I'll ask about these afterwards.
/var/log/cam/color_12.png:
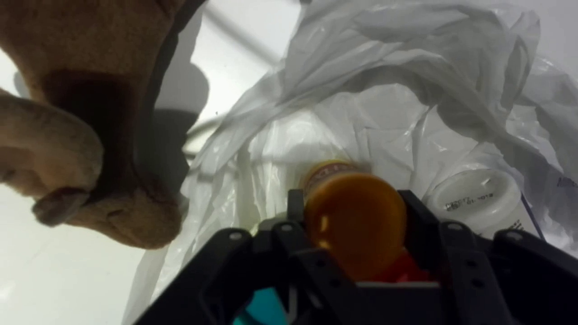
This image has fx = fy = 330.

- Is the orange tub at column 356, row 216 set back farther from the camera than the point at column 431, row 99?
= no
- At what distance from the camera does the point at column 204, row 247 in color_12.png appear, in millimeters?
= 111
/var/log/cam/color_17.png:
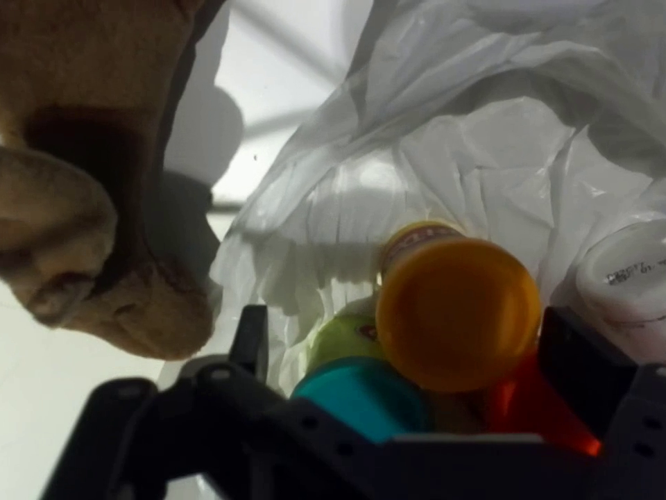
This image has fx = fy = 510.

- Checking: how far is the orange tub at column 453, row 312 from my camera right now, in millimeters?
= 156
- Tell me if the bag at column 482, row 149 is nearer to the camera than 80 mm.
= no
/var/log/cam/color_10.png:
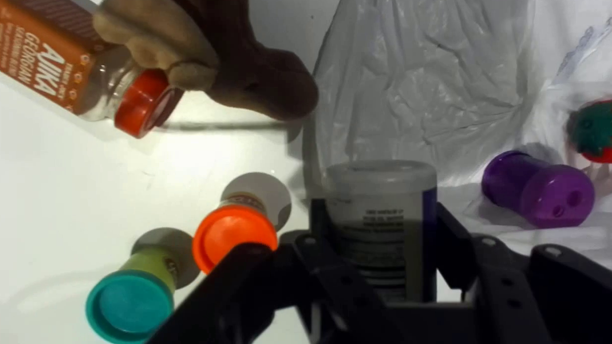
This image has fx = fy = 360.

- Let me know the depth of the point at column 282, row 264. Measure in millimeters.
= 120
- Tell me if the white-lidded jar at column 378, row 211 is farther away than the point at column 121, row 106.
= no
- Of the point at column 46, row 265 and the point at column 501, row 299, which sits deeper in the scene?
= point at column 46, row 265
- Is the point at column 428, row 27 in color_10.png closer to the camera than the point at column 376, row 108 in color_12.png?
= no
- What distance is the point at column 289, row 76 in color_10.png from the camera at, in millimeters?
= 203
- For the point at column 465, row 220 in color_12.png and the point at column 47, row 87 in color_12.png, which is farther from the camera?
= point at column 465, row 220 in color_12.png
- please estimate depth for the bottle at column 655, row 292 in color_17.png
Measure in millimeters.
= 170
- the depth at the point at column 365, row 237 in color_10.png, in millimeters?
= 134
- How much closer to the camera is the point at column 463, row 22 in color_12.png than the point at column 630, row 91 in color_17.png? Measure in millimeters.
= 37
